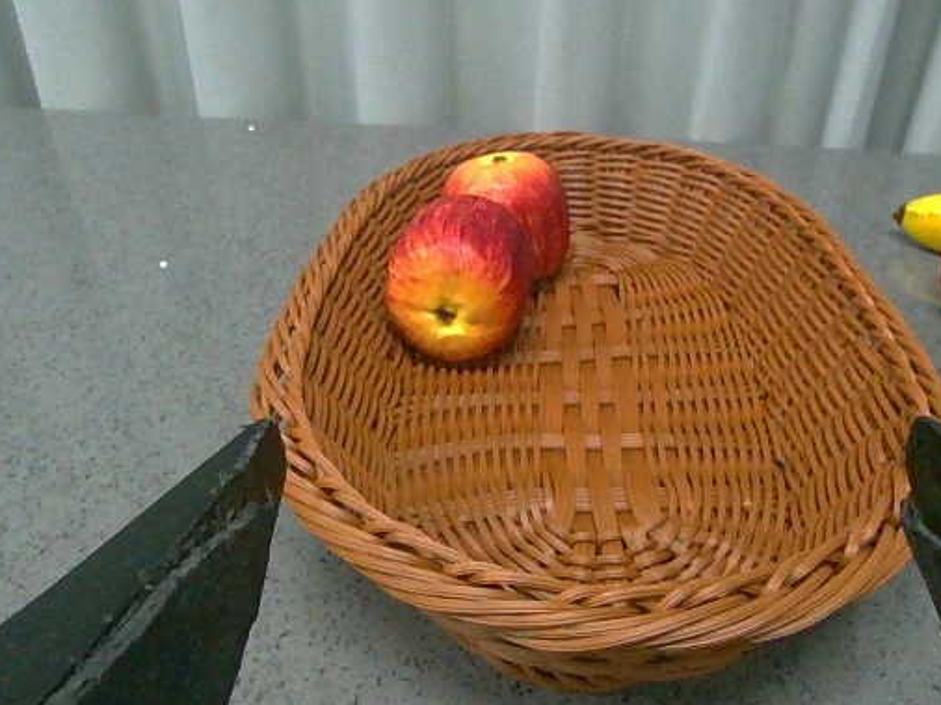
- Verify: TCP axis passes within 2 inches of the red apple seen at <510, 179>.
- No
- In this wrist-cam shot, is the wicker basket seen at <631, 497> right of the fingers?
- Yes
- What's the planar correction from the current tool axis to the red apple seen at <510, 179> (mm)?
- Left: 11 millimeters, then down: 75 millimeters
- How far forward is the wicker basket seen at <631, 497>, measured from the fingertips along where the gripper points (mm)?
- Approx. 118 millimeters
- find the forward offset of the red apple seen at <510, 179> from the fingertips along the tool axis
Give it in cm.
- Approx. 26.9 centimeters
